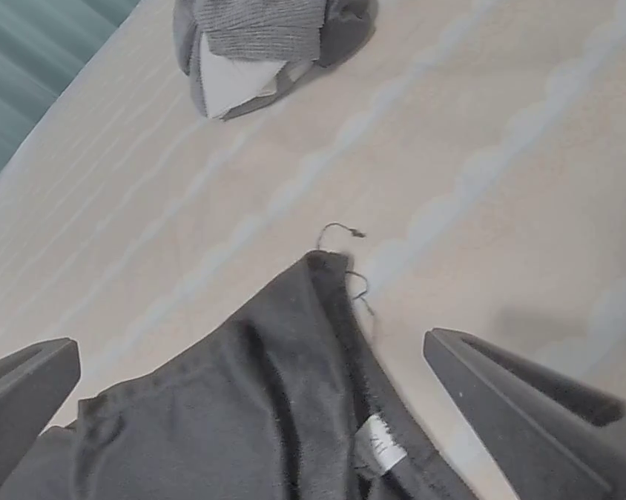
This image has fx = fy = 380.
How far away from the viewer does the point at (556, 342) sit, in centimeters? 12.6 cm
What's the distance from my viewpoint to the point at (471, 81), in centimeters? 17.9 cm
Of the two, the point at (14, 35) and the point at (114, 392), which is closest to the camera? the point at (114, 392)
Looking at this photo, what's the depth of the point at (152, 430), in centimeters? 20.5 cm
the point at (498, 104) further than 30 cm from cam no
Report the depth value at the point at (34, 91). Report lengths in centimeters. 119.7 cm
